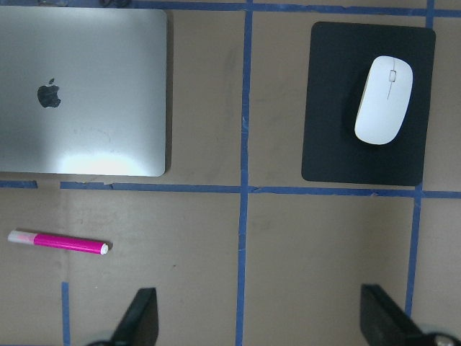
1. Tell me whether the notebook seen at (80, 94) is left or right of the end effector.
left
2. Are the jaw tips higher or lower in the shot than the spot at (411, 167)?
Lower
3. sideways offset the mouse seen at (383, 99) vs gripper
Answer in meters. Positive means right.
0.179
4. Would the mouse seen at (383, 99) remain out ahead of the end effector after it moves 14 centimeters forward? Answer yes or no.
Yes
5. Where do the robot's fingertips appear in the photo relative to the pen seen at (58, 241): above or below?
Below
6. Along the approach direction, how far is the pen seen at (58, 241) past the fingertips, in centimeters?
28.7
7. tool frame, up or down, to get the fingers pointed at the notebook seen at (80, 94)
up
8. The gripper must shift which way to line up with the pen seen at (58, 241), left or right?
left
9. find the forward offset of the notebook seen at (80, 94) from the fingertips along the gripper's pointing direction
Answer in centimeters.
29.3
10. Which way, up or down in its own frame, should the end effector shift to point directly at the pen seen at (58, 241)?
down
